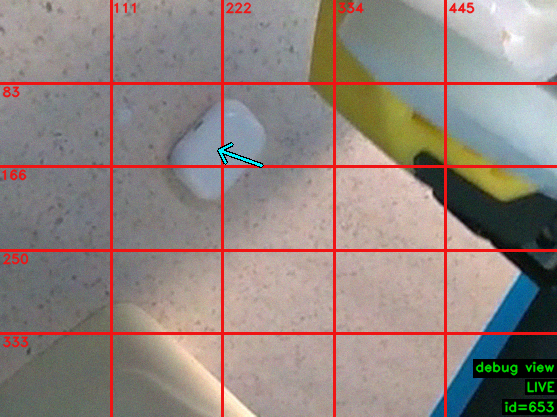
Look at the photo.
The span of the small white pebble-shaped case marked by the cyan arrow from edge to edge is 60 mm.
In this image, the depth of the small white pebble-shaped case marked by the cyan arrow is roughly 451 mm.
